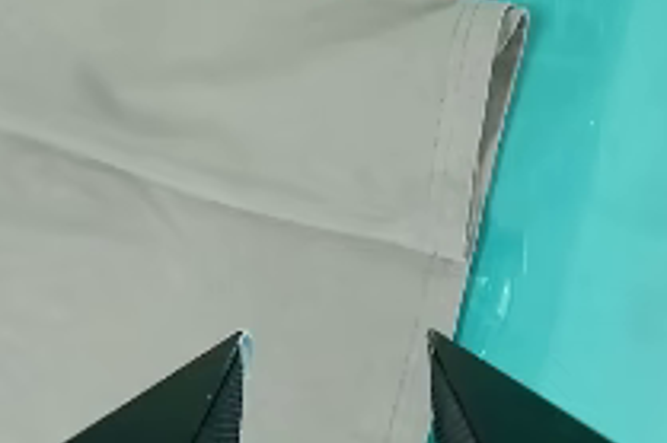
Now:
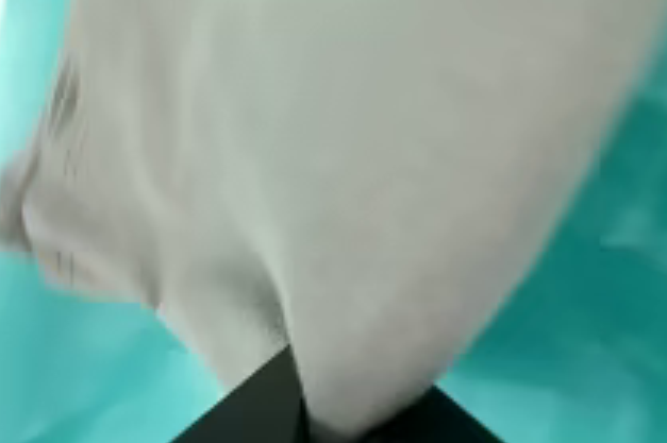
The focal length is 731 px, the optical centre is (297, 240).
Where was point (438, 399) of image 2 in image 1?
on the gripper
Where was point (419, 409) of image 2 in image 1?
on the gripper
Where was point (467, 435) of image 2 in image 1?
on the gripper
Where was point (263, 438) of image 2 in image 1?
on the gripper
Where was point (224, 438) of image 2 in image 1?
on the gripper
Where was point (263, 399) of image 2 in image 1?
on the gripper
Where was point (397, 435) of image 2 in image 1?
on the gripper
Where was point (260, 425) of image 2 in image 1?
on the gripper
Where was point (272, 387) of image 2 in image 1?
on the gripper
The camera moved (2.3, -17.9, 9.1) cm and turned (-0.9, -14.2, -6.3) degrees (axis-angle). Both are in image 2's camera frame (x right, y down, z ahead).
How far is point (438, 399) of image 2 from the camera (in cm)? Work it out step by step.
Same point in image 1: it moves with the camera, so can't triangulate
Depth by eye ≈ 12.7 cm
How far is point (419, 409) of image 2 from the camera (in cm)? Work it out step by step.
Same point in image 1: it moves with the camera, so can't triangulate
Depth by eye ≈ 12.3 cm
